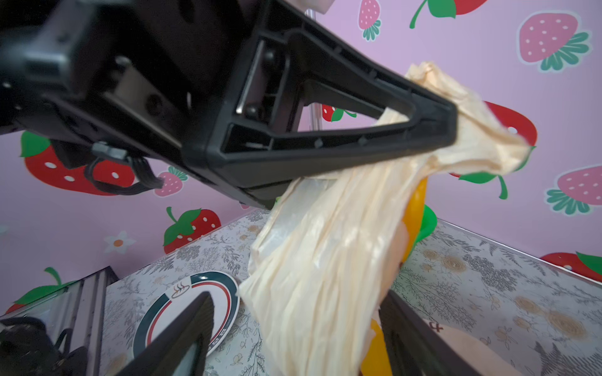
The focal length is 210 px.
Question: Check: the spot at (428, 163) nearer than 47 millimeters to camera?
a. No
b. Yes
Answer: a. No

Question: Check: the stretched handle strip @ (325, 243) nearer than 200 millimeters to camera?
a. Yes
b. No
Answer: a. Yes

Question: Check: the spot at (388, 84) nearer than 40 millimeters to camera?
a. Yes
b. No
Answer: b. No

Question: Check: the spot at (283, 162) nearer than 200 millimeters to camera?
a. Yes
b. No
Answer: a. Yes

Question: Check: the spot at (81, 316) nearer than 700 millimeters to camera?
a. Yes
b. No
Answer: a. Yes

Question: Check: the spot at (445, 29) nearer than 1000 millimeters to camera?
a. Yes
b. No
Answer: a. Yes

